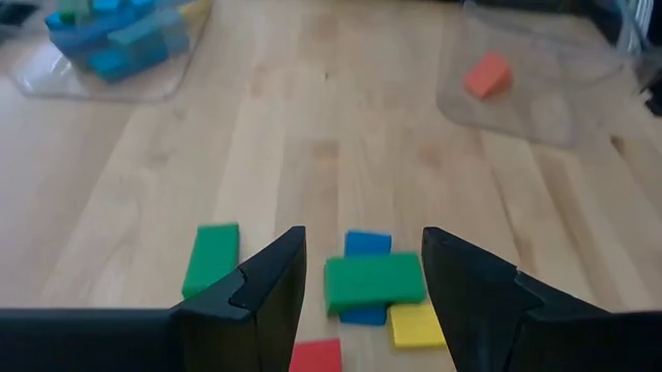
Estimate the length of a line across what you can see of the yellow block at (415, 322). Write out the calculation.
Physical size ~ 2.4 cm
Opposite edges: (415, 305), (417, 346)
Size in the image = sqrt((417 - 415)**2 + (346 - 305)**2) = 41 px
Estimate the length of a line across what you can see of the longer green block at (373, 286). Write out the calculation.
Physical size ~ 3.0 cm
Opposite edges: (369, 255), (376, 304)
Size in the image = sqrt((376 - 369)**2 + (304 - 255)**2) = 49 px
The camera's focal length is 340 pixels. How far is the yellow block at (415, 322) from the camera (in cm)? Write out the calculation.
Distance from the camera = focal length * physical size / size in the image = 340 * 2.4 / 41 = 19.9 cm
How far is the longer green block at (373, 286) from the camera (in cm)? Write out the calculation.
Distance from the camera = focal length * physical size / size in the image = 340 * 3.0 / 49 = 20.8 cm
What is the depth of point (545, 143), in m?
0.330
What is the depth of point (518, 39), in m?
0.438
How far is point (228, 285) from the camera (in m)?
0.068
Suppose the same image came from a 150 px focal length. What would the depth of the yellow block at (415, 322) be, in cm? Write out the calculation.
Distance from the camera = focal length * physical size / size in the image = 150 * 2.4 / 41 = 8.8 cm
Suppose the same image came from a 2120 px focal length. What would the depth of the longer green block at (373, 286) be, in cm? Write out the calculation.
Distance from the camera = focal length * physical size / size in the image = 2120 * 3.0 / 49 = 129.8 cm
